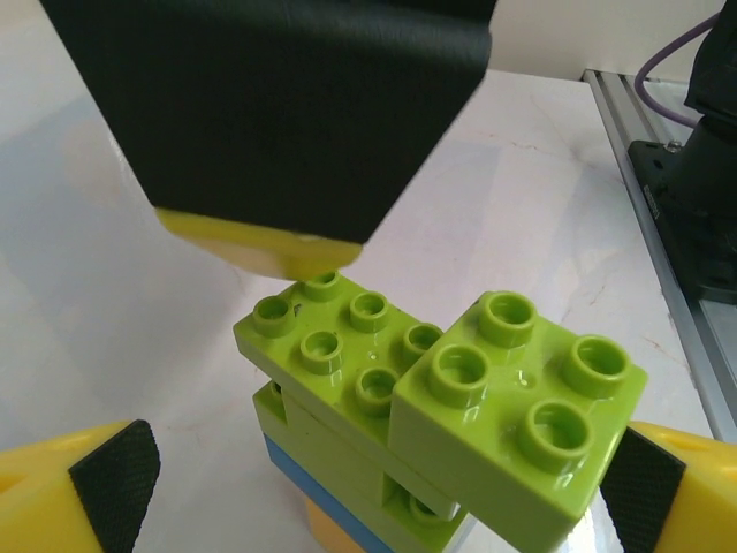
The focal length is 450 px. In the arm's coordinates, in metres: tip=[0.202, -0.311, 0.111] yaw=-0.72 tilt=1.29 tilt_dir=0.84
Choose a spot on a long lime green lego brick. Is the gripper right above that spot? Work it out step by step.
Long lime green lego brick: at (328, 339)
Spot straight below the gripper: (376, 444)
Offset right in the picture ≈ -0.010 m
Offset up in the picture ≈ 0.016 m
Picture right, in the arm's axes = (cos(yaw), sin(yaw)) = (cos(-0.72), sin(-0.72)) = (0.752, -0.659)
Picture up, in the arm's axes = (-sin(yaw), cos(yaw)) = (0.659, 0.752)
Move = offset right × picture right + offset up × picture up = -0.010 × (0.752, -0.659) + 0.016 × (0.659, 0.752) = (0.003, 0.019) m
Goal = tip + move = (0.202, -0.311) + (0.003, 0.019) = (0.205, -0.292) m
Distance to move = √(0.003² + 0.019²) = 0.019 m
Lined up (within 0.02 m)? 0.019 < 0.02, so yes
